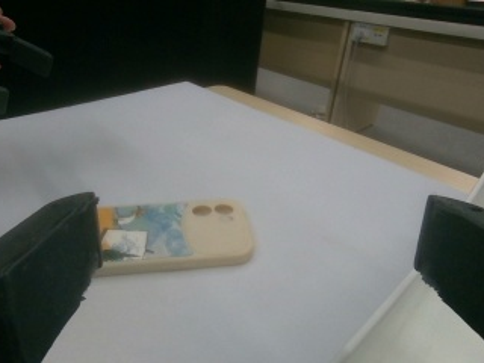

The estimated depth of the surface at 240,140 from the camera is 47.8 cm.
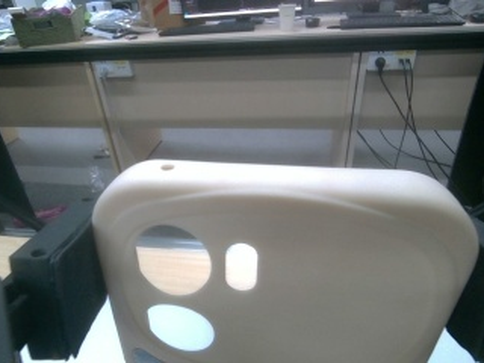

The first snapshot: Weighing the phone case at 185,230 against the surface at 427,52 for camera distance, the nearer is the phone case at 185,230.
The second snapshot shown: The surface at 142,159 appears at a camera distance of 202.2 cm.
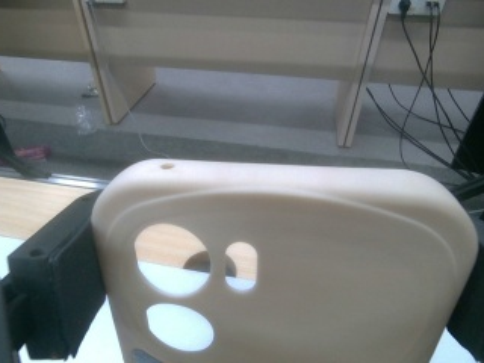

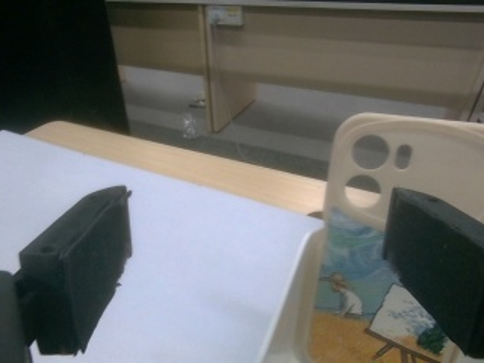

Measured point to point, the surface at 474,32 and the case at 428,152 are 140.1 cm apart.
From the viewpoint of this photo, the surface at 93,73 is 139.0 cm away.
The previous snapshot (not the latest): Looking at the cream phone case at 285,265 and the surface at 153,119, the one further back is the surface at 153,119.
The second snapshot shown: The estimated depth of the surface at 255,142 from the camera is 222.4 cm.
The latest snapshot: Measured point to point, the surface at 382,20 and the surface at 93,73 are 121.3 cm apart.
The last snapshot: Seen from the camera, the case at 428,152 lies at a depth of 16.3 cm.
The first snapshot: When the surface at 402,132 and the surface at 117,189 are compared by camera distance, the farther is the surface at 402,132.
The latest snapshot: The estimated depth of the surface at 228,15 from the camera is 152.5 cm.
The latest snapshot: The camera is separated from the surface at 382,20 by 132.3 cm.
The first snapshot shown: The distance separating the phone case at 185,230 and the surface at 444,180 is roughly 36.3 cm.
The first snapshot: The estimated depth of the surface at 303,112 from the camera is 239.6 cm.
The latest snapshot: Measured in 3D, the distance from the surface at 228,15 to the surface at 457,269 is 165.6 cm.
